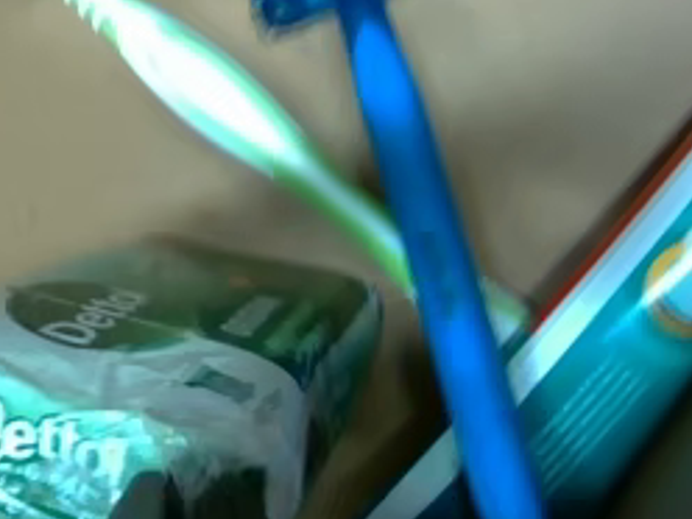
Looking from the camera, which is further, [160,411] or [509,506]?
[509,506]

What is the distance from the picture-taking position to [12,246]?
0.20 meters

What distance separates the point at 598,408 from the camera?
0.16m

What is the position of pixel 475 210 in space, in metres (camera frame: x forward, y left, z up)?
(0.188, -0.025, 0.010)

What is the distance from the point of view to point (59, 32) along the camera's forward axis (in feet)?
0.65

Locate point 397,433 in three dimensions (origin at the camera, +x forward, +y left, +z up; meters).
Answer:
(0.192, -0.009, -0.035)

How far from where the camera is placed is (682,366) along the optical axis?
0.520 feet

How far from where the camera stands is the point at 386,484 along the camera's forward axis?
0.624 ft

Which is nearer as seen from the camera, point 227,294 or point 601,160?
point 227,294

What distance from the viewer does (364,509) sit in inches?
6.85

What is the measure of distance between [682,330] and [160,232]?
10.3cm

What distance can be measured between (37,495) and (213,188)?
0.350 ft

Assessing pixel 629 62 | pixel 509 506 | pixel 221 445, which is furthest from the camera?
pixel 629 62

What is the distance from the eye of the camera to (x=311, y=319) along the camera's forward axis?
6.38 inches

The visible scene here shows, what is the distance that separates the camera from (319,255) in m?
0.19

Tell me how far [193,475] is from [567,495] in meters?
0.09

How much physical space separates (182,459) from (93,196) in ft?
0.39

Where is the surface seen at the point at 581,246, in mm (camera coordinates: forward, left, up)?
(186, -44, 3)

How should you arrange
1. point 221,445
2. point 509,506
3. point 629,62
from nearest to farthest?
point 221,445
point 509,506
point 629,62

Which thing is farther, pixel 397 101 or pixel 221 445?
pixel 397 101

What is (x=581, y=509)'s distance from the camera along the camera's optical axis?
0.16m

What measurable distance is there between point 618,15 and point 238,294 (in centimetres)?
9.1

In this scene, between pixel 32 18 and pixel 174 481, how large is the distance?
0.469 ft
